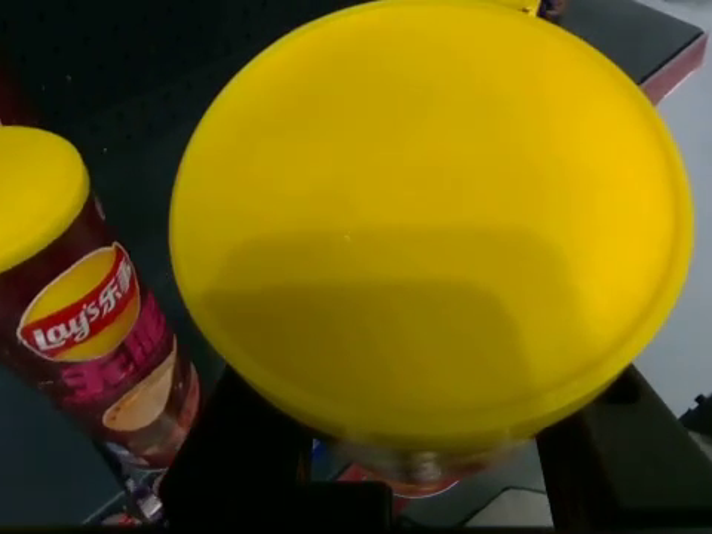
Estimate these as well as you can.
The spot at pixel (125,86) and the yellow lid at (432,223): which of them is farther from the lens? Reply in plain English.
Of the spot at pixel (125,86) and the yellow lid at (432,223), the one with the larger depth is the spot at pixel (125,86).

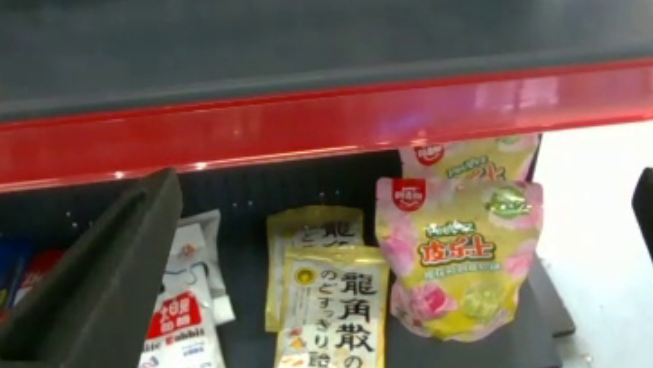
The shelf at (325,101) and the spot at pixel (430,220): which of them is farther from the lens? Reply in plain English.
Of the shelf at (325,101) and the spot at pixel (430,220), the one with the larger depth is the spot at pixel (430,220).

